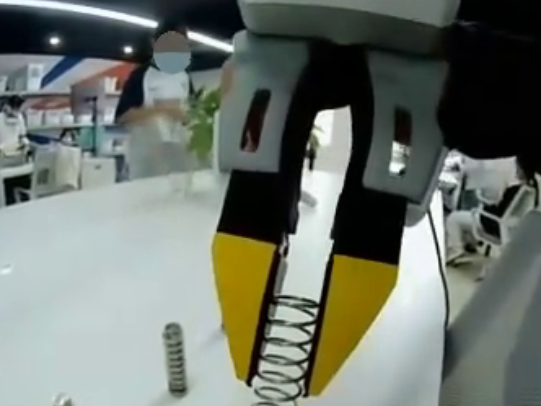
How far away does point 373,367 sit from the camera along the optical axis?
0.874ft

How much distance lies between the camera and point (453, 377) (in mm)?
253

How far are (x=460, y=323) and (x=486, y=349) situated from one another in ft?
0.27

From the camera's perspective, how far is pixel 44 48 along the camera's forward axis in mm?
3639

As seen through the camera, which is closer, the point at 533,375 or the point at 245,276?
the point at 245,276

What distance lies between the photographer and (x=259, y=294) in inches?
4.03

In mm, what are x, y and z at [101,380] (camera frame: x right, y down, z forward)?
(-136, 134, 224)

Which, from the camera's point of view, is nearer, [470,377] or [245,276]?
[245,276]

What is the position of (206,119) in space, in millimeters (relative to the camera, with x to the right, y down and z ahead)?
(-167, -223, 887)

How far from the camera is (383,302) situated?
0.10m

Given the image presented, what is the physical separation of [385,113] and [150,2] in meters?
4.73

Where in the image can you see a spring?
(281, 361)

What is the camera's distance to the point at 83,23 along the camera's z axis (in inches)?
152.71

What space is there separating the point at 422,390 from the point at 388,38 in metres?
0.26

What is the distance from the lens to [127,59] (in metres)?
4.52

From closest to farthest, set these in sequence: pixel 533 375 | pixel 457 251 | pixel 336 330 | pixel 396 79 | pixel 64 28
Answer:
pixel 336 330 → pixel 396 79 → pixel 533 375 → pixel 457 251 → pixel 64 28

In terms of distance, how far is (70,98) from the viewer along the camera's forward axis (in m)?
3.86

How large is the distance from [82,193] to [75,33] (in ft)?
13.87
